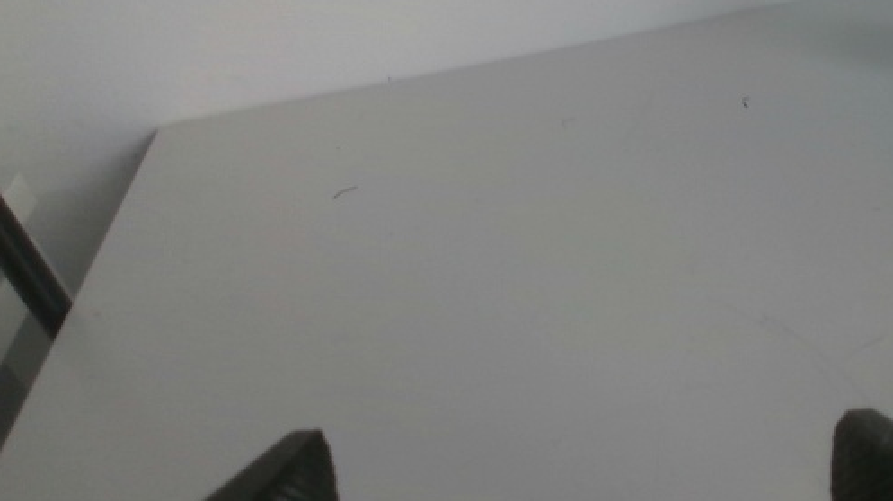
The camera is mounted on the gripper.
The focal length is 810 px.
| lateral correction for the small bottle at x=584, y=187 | not in frame |
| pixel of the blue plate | not in the image |
